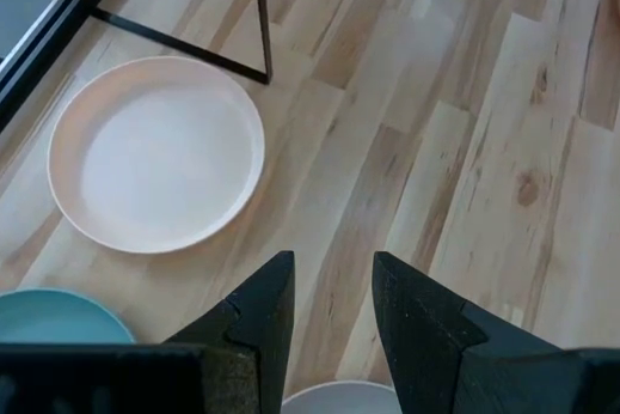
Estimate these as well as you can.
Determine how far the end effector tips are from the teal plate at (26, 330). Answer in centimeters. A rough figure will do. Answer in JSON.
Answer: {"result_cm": 31}
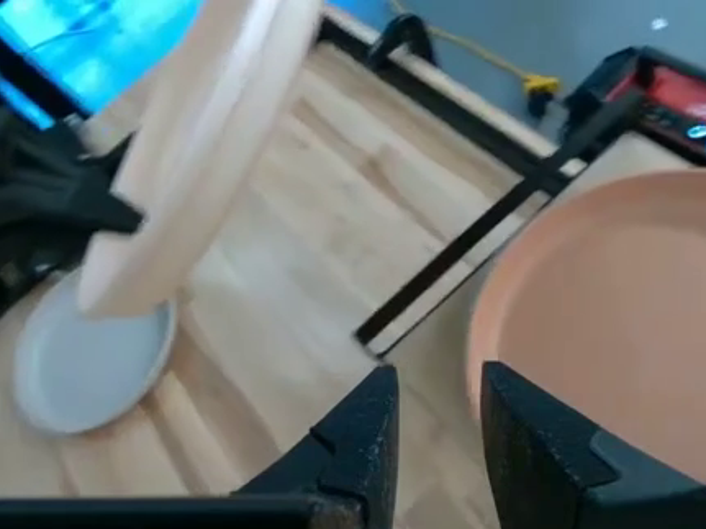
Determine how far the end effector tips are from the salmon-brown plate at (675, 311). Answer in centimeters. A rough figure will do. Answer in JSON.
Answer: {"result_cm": 20}
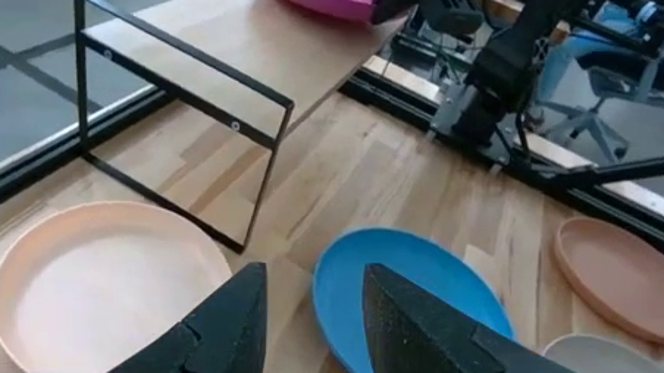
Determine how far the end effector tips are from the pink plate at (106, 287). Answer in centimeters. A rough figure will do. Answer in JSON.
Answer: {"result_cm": 33}
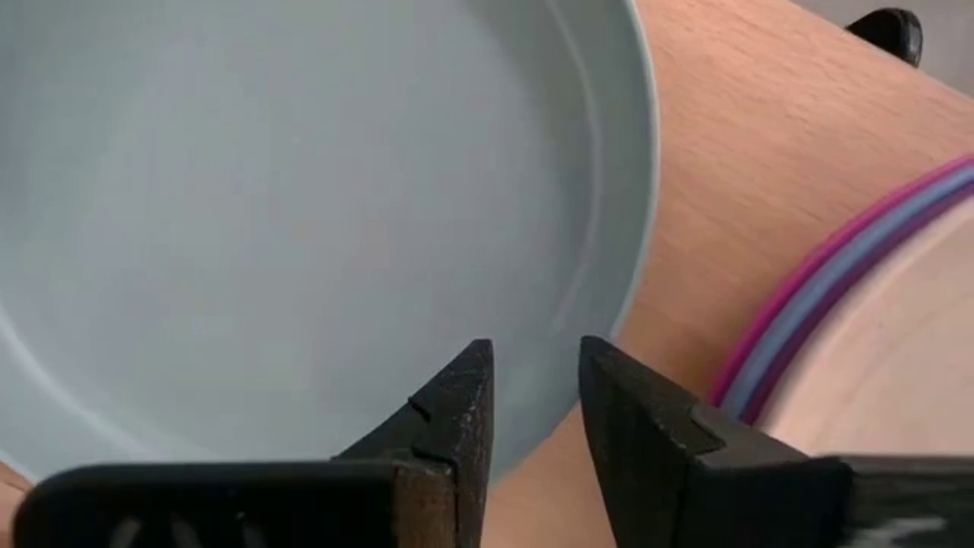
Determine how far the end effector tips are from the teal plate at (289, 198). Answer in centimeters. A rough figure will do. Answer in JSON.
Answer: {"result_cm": 8}
